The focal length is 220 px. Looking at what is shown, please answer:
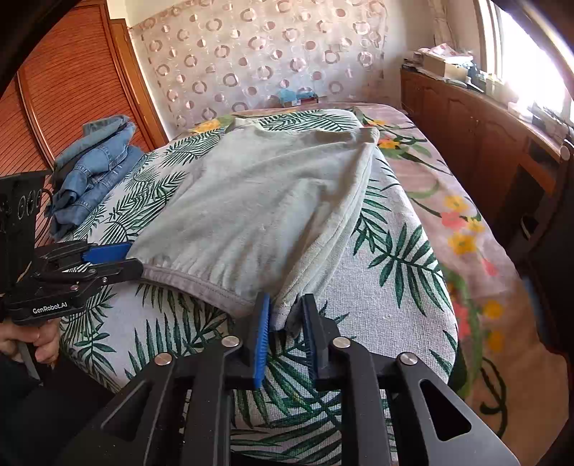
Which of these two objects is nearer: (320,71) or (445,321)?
(445,321)

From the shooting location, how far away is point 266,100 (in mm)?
1743

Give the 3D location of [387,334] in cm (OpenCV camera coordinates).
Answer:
(5.9, 5.0, 11.0)

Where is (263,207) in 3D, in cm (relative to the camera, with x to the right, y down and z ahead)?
(-1.8, -3.5, 19.4)

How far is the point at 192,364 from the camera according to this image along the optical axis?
69 millimetres

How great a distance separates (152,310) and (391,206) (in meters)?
0.224

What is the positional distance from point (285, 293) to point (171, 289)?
0.359 feet

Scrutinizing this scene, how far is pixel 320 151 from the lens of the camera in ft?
0.785

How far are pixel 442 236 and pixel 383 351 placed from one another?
479 millimetres

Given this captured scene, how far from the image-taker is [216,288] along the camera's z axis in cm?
14.9

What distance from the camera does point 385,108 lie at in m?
1.089

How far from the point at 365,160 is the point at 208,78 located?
2147 mm

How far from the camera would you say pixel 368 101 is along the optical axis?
1.602 m

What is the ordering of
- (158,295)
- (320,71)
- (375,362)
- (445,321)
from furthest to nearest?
1. (320,71)
2. (158,295)
3. (445,321)
4. (375,362)

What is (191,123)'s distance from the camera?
6.267ft

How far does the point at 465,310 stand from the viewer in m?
0.314

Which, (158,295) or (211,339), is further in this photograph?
(158,295)

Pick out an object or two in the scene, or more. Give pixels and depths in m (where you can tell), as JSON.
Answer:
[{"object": "wooden louvred door", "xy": [61, 90]}, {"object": "floral bedspread", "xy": [463, 229], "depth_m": 0.437}, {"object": "wooden cabinet", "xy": [477, 133]}]
